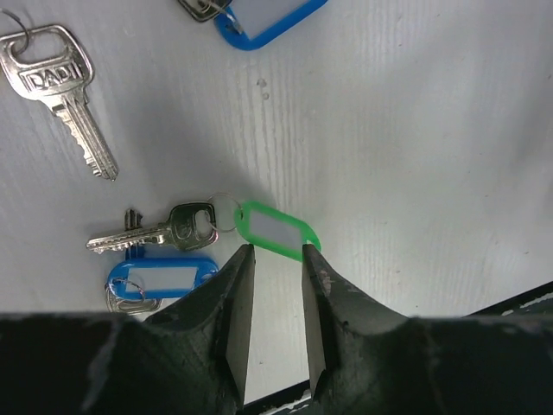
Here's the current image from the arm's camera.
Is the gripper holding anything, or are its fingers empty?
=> The gripper's fingers are open and don't appear to be holding anything, though a green tag lies near their tips.
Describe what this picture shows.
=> Looking down past two dark gripper fingers, the picture shows several metal keys, some with blue tags and one with a green tag, scattered on a pale grey surface.
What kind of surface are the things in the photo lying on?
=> They are lying on a flat, pale grey surface with a faint grain.
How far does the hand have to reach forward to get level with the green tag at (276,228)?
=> 0.011 m.
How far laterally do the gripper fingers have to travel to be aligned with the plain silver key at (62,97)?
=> 0.071 m to the left.
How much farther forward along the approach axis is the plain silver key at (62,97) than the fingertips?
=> 0.020 m.
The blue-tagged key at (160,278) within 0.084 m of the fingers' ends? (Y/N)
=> Y.
